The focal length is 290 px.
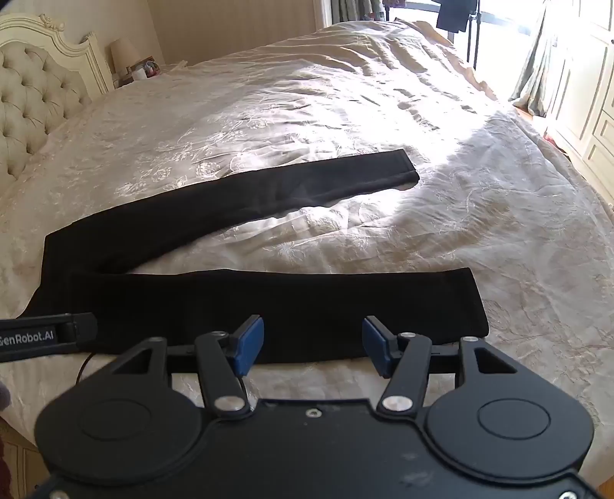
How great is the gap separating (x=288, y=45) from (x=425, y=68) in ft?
2.19

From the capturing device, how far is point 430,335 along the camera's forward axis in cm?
29.0

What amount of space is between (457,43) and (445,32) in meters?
0.22

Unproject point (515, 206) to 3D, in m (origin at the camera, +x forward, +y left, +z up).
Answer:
(0.391, -0.337, 0.076)

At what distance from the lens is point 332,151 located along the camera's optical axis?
1.746ft

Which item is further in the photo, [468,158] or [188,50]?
[188,50]

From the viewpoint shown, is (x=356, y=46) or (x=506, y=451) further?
(x=356, y=46)

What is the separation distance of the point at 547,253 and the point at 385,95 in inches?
23.83

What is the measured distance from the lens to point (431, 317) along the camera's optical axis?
1.000 feet

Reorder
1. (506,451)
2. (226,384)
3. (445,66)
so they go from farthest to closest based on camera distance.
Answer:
(445,66) → (226,384) → (506,451)

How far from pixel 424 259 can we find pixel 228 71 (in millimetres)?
1164

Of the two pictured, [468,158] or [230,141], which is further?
[230,141]

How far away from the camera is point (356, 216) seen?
1.362ft

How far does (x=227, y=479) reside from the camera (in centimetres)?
3.5

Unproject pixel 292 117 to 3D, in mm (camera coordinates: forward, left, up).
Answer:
(639, 56, 327)

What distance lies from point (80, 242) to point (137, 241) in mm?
170

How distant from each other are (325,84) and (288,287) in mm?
703

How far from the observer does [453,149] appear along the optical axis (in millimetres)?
511

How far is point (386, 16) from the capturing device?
1585mm

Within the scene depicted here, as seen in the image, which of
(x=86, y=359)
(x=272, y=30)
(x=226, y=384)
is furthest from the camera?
(x=272, y=30)

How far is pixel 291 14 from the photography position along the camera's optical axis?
153.0cm

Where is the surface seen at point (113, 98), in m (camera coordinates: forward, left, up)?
(0.975, 0.978, 0.744)

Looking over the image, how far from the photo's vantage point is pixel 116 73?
1.37 metres
